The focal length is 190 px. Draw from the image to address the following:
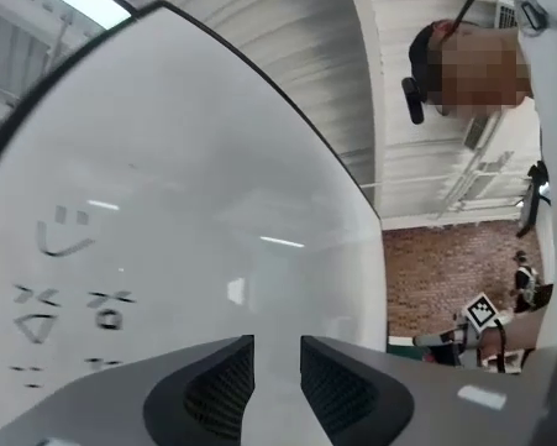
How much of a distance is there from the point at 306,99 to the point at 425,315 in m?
3.398

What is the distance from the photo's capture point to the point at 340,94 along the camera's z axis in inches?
56.23

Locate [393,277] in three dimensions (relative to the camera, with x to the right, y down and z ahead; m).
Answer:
(1.949, 0.869, 2.781)

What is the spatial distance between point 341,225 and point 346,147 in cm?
183.7

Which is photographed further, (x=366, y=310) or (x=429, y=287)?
(x=429, y=287)

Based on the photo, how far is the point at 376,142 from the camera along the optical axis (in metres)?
1.666

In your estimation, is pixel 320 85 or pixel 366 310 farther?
pixel 320 85

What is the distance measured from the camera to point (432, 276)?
250.4cm

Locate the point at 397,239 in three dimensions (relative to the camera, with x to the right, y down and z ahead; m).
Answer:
(2.080, 0.235, 2.970)

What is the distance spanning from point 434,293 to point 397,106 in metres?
2.786

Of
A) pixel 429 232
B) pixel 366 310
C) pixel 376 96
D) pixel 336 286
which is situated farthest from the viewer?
pixel 429 232

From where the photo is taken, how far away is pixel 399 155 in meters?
1.998

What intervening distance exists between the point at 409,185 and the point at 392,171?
0.545 metres

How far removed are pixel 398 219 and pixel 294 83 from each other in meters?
2.842

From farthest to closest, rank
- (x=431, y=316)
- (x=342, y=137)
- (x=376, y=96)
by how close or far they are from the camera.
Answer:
1. (x=431, y=316)
2. (x=342, y=137)
3. (x=376, y=96)

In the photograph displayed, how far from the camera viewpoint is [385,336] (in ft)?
2.534

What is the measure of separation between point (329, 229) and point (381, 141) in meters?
1.696

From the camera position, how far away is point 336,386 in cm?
8.6

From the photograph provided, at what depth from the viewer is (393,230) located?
3048 millimetres

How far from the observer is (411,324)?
7.800 ft

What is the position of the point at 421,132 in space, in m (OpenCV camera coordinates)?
(1.481, -0.982, 1.624)

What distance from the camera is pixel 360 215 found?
685 mm

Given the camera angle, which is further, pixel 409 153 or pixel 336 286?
pixel 409 153
